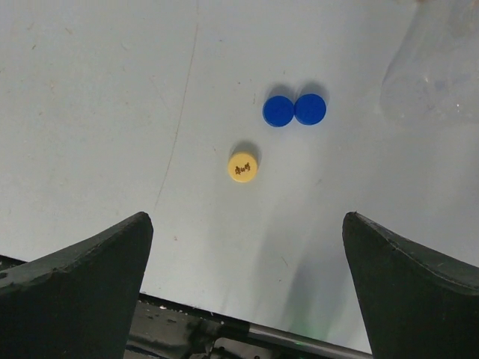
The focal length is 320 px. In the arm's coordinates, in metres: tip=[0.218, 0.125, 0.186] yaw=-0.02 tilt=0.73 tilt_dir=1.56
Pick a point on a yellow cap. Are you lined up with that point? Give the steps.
Yellow cap: pixel (243, 164)
Going straight down, the gripper lands at: (249, 172)
Error right in the image ≈ -0.006 m
Error up in the image ≈ 0.008 m
Image right, in the arm's axes = (cos(yaw), sin(yaw)) = (cos(-0.02), sin(-0.02)) = (1.000, -0.020)
Image up, in the arm's axes = (-sin(yaw), cos(yaw)) = (0.020, 1.000)
Move = error right × image right + error up × image up = -0.006 × (1.000, -0.020) + 0.008 × (0.020, 1.000) = (-0.006, 0.008) m
New position = tip + move = (0.218, 0.125) + (-0.006, 0.008) = (0.212, 0.133) m
Distance to move = √((-0.006)² + 0.008²) = 0.010 m
Lined up (within 0.02 m)? 0.010 < 0.02, so yes
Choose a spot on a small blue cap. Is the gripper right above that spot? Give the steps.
Small blue cap: pixel (309, 104)
Going straight down, the gripper lands at: (249, 172)
Error right in the image ≈ 0.058 m
Error up in the image ≈ 0.064 m
Image right, in the arm's axes = (cos(yaw), sin(yaw)) = (cos(-0.02), sin(-0.02)) = (1.000, -0.020)
Image up, in the arm's axes = (-sin(yaw), cos(yaw)) = (0.020, 1.000)
Move = error right × image right + error up × image up = 0.058 × (1.000, -0.020) + 0.064 × (0.020, 1.000) = (0.059, 0.063) m
New position = tip + move = (0.218, 0.125) + (0.059, 0.063) = (0.277, 0.188) m
Distance to move = √(0.059² + 0.063²) = 0.086 m
Lined up (within 0.02 m)? 0.086 ≥ 0.02, so no
